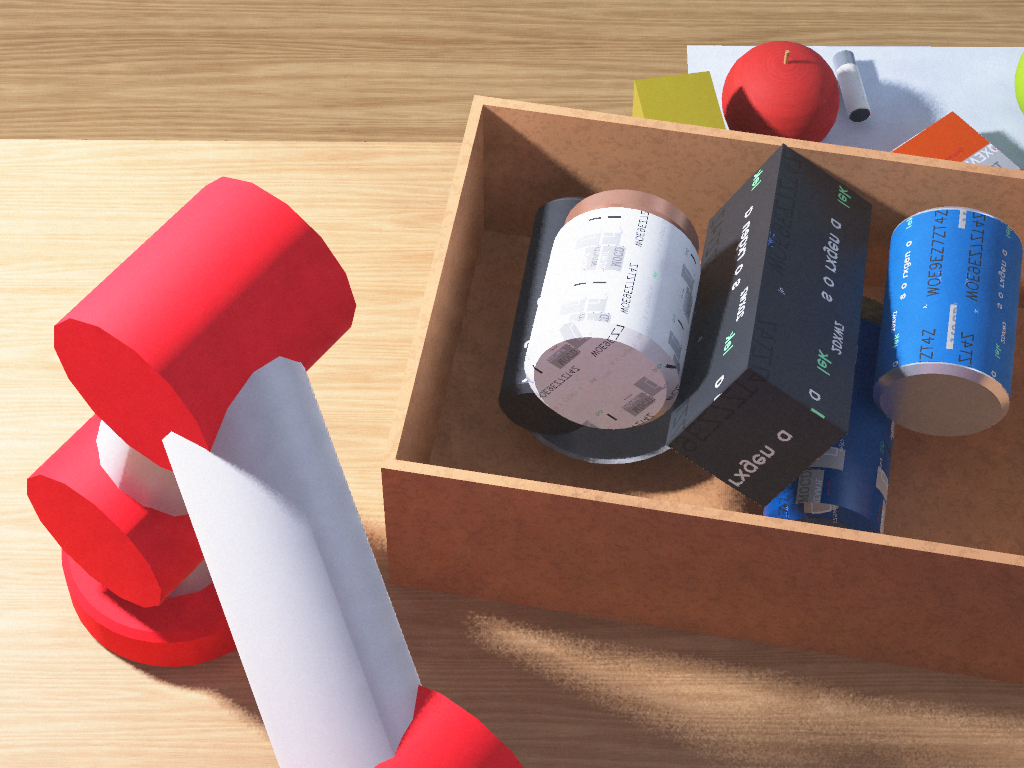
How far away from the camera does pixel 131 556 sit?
1.235 m

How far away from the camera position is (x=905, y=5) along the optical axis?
102.26 inches

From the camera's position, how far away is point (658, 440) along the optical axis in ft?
4.589

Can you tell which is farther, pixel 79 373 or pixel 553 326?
pixel 553 326

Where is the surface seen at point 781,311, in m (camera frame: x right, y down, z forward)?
(0.141, -0.038, 1.277)

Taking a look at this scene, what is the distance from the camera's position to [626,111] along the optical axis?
2511mm

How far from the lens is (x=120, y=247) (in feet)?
4.903

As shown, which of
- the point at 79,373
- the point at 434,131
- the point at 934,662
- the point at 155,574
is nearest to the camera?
the point at 79,373

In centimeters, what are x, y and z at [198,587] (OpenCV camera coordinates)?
(-16.9, 11.0, 131.3)

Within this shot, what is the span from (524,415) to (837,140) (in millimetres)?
318

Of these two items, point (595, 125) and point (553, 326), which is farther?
point (595, 125)

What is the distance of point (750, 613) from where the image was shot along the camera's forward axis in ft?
4.313

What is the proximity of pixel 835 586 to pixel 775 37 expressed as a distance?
1382mm

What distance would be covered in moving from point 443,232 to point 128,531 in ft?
0.840

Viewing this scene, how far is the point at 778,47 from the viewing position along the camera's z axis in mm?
1501

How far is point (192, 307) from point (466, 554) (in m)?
0.306

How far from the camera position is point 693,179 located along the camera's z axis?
4.669 ft
